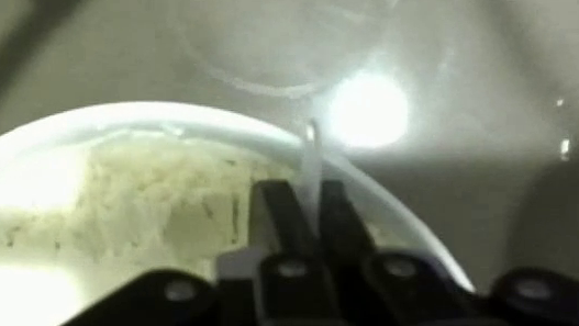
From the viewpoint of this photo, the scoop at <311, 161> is 179 mm away.
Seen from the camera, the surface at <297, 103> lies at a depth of 247 mm.
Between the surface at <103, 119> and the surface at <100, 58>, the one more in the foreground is the surface at <103, 119>.
